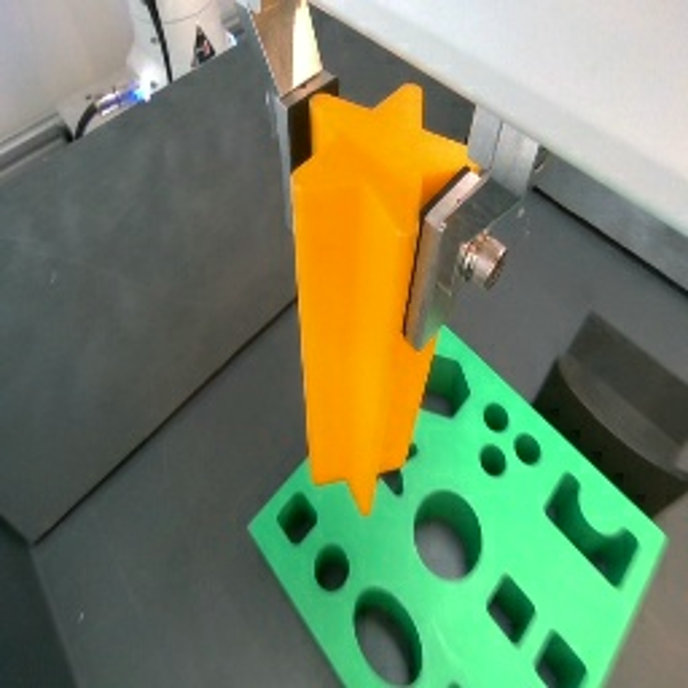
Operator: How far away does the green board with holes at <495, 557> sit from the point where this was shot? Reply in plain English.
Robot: It's about 12.6 inches away.
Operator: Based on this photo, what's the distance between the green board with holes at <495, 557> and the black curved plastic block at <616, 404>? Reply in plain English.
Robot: About 8.2 inches, straight-line.
